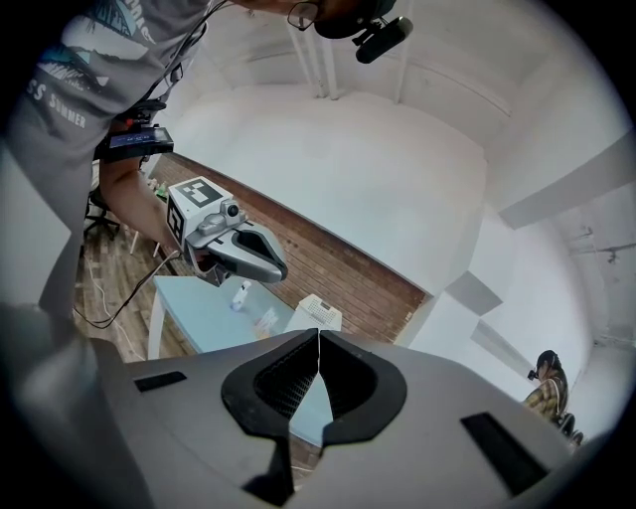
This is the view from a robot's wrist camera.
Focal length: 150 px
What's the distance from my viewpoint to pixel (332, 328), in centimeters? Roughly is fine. 69 cm, roughly.
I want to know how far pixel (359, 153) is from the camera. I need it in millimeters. Estimated at 1008 mm.
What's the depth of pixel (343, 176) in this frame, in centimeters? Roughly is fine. Somewhere near 101 cm.
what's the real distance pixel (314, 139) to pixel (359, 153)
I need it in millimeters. I'd say 414 mm.
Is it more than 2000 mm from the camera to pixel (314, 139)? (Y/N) N.
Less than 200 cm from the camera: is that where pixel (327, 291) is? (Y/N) Y.
